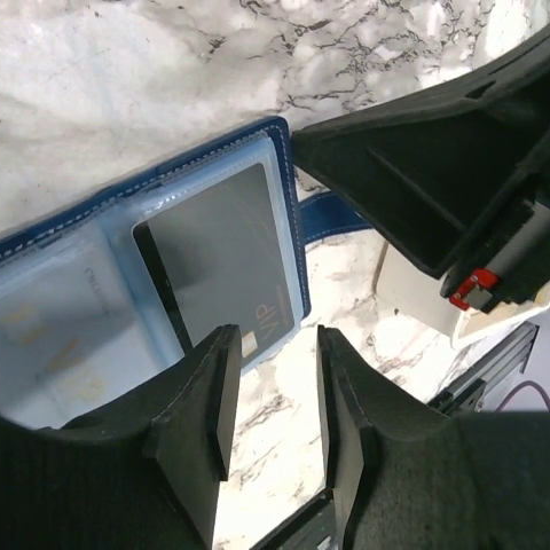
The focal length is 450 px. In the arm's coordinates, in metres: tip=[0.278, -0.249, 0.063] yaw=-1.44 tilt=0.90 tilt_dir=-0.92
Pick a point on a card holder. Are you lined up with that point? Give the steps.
Card holder: at (214, 152)
Going straight down, the gripper lands at: (209, 300)
Offset right in the image ≈ 0.012 m
Offset up in the image ≈ 0.053 m
Image right, in the arm's axes = (cos(yaw), sin(yaw)) = (cos(-1.44), sin(-1.44)) = (0.130, -0.991)
Image up, in the arm's axes = (-sin(yaw), cos(yaw)) = (0.991, 0.130)
Move = offset right × image right + offset up × image up = 0.012 × (0.130, -0.991) + 0.053 × (0.991, 0.130) = (0.054, -0.005) m
Goal = tip + move = (0.278, -0.249) + (0.054, -0.005) = (0.332, -0.254) m
Length of the move = √(0.054² + (-0.005)²) = 0.054 m
Lined up (within 0.02 m)? 0.054 ≥ 0.02, so no
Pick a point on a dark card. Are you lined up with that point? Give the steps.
Dark card: at (226, 258)
Going straight down, the gripper lands at: (209, 300)
Offset right in the image ≈ 0.009 m
Offset up in the image ≈ 0.015 m
Image right, in the arm's axes = (cos(yaw), sin(yaw)) = (cos(-1.44), sin(-1.44)) = (0.130, -0.991)
Image up, in the arm's axes = (-sin(yaw), cos(yaw)) = (0.991, 0.130)
Move = offset right × image right + offset up × image up = 0.009 × (0.130, -0.991) + 0.015 × (0.991, 0.130) = (0.016, -0.007) m
Goal = tip + move = (0.278, -0.249) + (0.016, -0.007) = (0.294, -0.256) m
Length of the move = √(0.016² + (-0.007)²) = 0.017 m
Lined up (within 0.02 m)? 0.017 < 0.02, so yes
